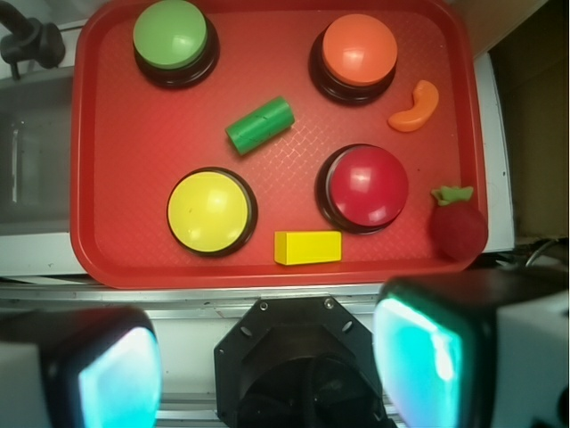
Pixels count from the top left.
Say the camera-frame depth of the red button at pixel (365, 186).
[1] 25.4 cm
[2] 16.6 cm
[1] 25.4 cm
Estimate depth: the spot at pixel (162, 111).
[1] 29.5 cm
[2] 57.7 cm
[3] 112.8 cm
[1] 29.5 cm
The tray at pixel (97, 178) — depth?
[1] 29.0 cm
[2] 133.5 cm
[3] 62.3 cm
[1] 29.0 cm
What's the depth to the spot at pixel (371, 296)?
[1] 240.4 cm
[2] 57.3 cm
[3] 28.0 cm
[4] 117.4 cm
[3] 28.0 cm
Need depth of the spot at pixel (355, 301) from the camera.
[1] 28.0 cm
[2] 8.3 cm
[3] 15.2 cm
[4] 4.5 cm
[1] 28.0 cm
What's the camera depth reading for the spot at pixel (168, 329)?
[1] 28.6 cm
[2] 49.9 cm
[1] 28.6 cm
